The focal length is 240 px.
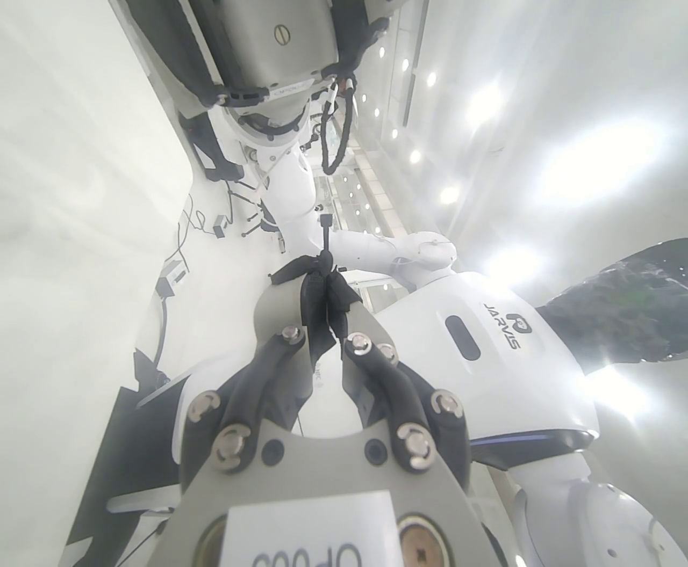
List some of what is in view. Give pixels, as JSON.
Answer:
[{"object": "black zip tie", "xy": [325, 239]}]

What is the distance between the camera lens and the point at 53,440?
0.23 m

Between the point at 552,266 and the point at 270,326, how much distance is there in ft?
15.33

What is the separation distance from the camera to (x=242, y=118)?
199 millimetres

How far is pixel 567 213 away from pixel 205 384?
4510 millimetres

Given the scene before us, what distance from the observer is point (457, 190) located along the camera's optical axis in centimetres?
450.7

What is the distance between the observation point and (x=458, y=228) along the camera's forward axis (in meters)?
4.67

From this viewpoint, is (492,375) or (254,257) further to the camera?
(254,257)

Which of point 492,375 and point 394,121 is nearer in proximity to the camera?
point 492,375

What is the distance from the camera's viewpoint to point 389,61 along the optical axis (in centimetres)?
519.2

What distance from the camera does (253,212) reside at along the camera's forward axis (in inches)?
138.00

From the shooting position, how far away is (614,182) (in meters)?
2.76

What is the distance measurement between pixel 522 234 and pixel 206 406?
4.80 metres

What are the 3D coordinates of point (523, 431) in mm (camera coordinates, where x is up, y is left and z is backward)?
(-187, -240, -298)

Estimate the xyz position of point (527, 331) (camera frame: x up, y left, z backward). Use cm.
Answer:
(-6.9, -27.4, -33.5)

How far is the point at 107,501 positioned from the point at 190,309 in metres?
1.34

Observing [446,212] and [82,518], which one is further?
[446,212]

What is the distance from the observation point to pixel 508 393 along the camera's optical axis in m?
0.30
